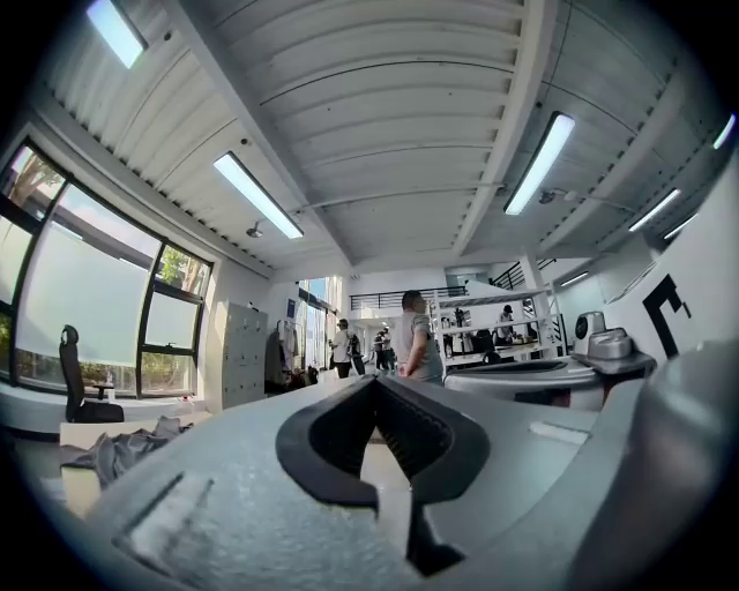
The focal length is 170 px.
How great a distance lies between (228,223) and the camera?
1.919 meters

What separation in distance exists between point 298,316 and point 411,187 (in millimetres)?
3988

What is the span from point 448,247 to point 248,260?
3.583m

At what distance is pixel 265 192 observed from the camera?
1.213m

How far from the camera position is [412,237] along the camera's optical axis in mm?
2564

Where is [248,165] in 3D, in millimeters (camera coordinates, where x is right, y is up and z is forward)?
(-1144, 1169, 1215)

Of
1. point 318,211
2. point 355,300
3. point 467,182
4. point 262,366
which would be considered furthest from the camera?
point 355,300

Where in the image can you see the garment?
(121, 451)

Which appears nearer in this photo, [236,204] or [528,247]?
[236,204]

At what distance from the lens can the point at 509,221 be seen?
204.5cm

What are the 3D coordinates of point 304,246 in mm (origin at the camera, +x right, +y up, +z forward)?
(-1080, 711, 2650)

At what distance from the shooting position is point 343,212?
6.614 feet

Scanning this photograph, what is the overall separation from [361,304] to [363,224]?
9.640 ft

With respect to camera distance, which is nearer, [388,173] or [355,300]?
[388,173]

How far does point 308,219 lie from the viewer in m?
2.069

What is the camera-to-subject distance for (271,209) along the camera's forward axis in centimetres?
138.2

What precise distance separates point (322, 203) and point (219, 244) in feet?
6.374

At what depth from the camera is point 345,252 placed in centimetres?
267.3
